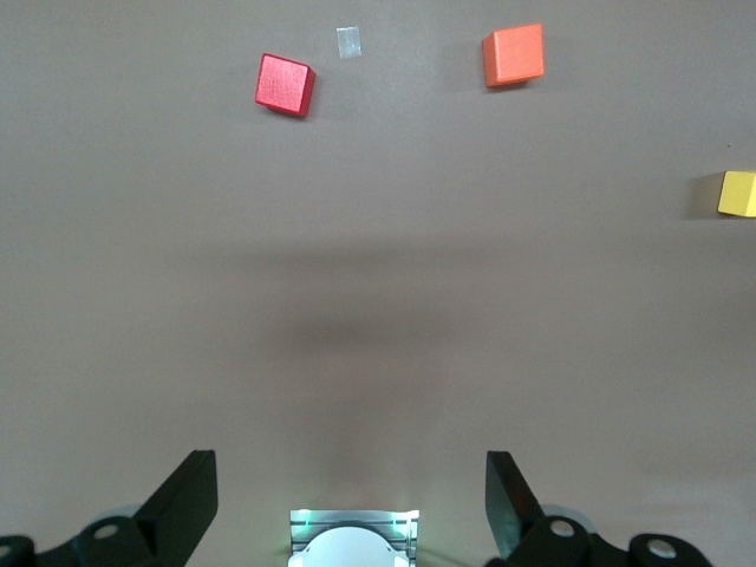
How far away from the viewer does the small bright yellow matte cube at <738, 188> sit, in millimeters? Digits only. 539
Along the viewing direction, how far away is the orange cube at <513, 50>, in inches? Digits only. 18.3
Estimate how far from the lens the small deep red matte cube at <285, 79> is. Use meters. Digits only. 0.470
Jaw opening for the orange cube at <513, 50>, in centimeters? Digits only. 5.8
